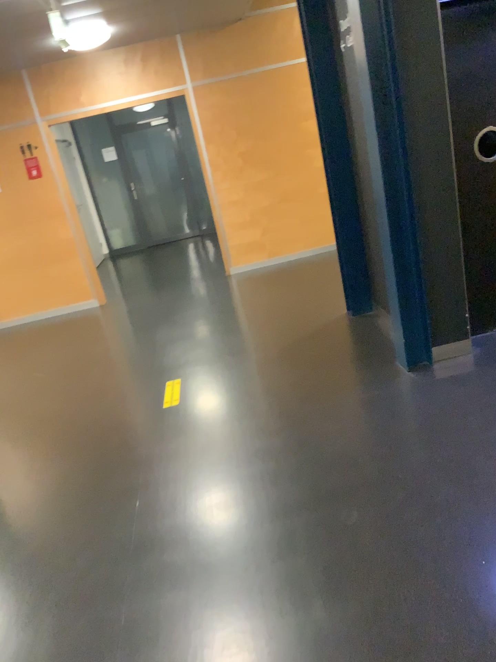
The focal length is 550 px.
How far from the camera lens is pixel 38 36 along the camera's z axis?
4.47 m

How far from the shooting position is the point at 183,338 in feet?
14.8

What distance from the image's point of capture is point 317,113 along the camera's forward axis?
12.5 feet

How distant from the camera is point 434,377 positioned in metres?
3.00

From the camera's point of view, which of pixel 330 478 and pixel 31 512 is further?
pixel 31 512

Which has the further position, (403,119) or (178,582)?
(403,119)

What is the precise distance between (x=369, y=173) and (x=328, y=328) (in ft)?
4.26

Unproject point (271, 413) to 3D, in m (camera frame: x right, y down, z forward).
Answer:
(0.13, 0.49, 3.02)

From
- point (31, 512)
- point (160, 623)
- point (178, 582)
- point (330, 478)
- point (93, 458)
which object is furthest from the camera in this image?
point (93, 458)

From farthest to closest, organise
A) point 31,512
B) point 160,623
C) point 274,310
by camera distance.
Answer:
1. point 274,310
2. point 31,512
3. point 160,623

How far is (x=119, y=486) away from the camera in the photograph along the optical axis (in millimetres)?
2650

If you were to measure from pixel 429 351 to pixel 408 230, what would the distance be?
720mm

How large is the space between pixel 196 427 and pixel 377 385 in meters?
1.03

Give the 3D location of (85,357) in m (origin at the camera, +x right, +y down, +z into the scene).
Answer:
(-1.37, 0.28, 4.67)

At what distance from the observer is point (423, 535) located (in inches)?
76.0

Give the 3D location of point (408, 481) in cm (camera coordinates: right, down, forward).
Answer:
(65, 63, 222)

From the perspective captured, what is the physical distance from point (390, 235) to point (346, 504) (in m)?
1.47

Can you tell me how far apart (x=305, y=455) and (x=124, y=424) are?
1229mm

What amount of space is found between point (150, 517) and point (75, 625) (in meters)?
0.54

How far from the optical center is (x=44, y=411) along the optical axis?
12.2 feet

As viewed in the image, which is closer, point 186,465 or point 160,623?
point 160,623

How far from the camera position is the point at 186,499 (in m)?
2.44

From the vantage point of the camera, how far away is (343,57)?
3.50 meters
